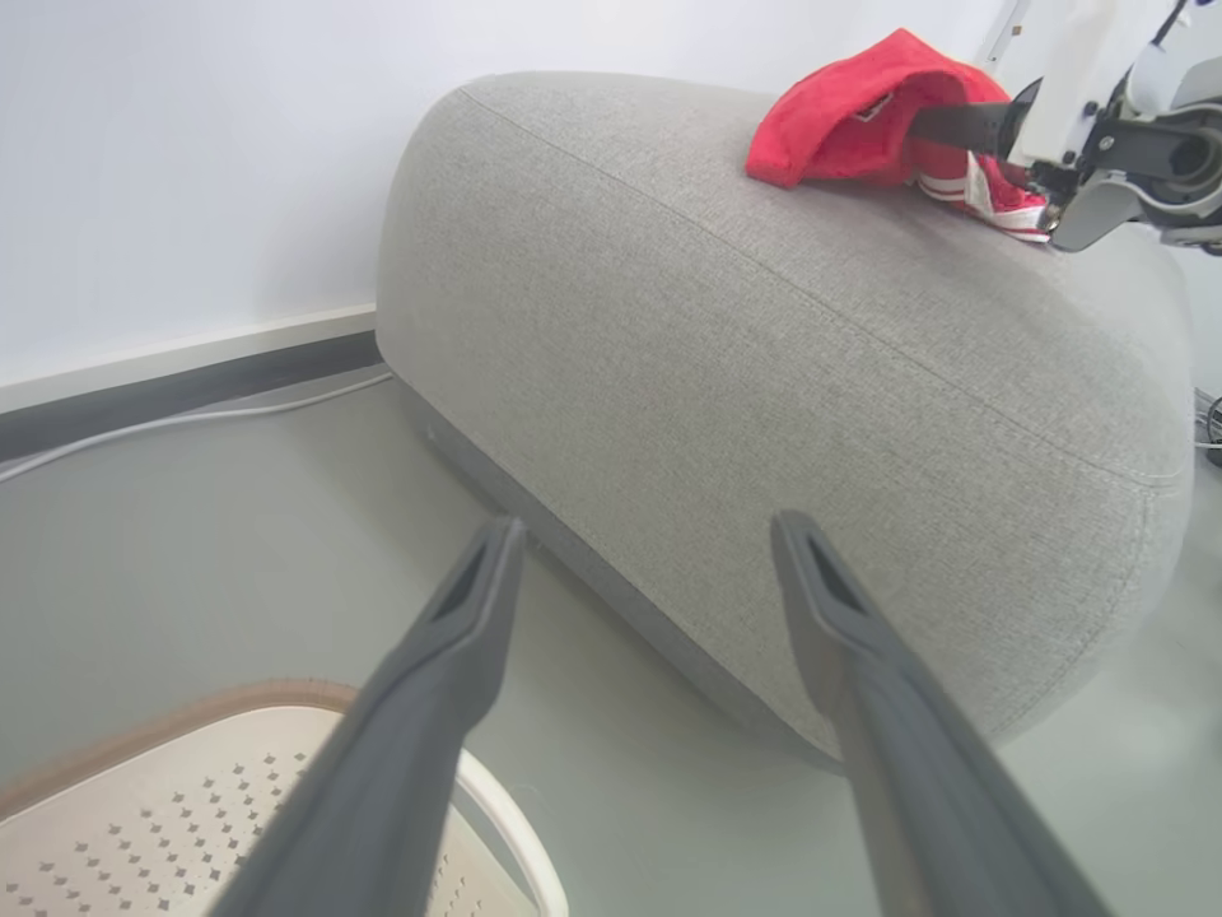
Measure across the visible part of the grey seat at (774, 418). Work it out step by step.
Actual span: about 53.8 cm
Edges: (378, 269), (1171, 568)
Span in pixels = sqrt((1171 - 378)^2 + (568 - 269)^2) = 847 px
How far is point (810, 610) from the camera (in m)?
0.083
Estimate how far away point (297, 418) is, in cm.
59.5
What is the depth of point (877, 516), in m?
0.298
